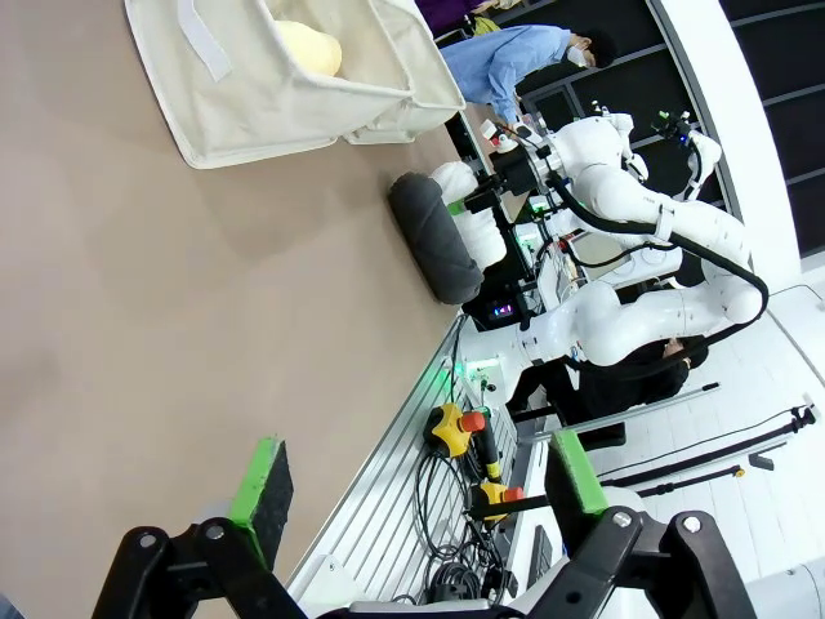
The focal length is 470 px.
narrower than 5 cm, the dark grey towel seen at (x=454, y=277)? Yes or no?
no
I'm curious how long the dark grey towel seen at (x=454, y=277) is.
I'd say 210 mm.
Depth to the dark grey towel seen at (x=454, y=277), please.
Approximately 694 mm.
